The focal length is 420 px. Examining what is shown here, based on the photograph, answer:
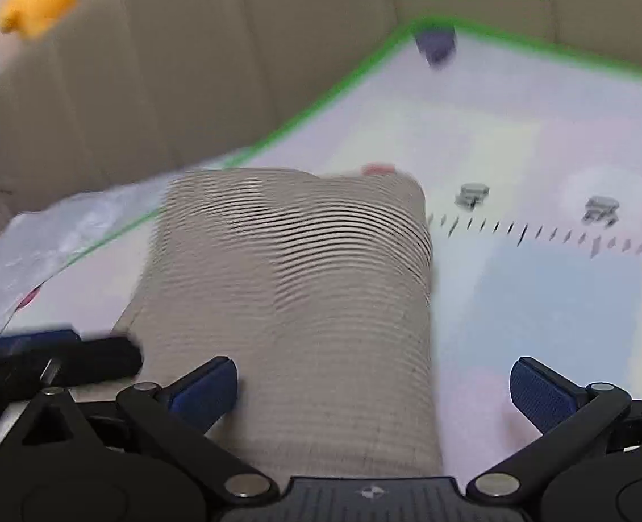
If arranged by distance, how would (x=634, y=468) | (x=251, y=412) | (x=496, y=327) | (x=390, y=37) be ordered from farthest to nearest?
(x=390, y=37) → (x=496, y=327) → (x=251, y=412) → (x=634, y=468)

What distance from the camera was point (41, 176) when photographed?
75.1 centimetres

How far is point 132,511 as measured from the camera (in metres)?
0.048

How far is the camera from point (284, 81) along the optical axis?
514 mm

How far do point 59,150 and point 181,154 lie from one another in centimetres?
31.2

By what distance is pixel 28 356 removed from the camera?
105 mm

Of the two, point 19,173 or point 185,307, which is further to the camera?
point 19,173

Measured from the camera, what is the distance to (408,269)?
0.200 metres

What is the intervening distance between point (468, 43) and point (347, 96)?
0.155m

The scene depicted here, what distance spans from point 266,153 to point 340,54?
0.155 meters

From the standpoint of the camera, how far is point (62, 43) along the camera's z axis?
0.568m

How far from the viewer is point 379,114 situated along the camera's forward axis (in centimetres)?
44.2

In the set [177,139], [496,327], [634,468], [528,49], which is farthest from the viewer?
[177,139]

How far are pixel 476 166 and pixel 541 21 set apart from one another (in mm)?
223

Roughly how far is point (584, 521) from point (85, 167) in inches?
33.13

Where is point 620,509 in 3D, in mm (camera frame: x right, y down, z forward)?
(41, 36, 41)

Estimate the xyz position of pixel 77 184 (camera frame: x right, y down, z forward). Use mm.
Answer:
(-484, -148, 726)

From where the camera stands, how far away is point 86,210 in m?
0.609

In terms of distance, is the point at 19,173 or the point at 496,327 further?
the point at 19,173

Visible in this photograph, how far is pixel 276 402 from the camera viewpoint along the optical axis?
15.1 centimetres

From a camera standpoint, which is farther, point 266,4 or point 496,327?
point 266,4

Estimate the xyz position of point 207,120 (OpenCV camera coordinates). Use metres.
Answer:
(-0.169, -0.202, 0.577)

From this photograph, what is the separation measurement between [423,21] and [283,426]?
45.8 cm
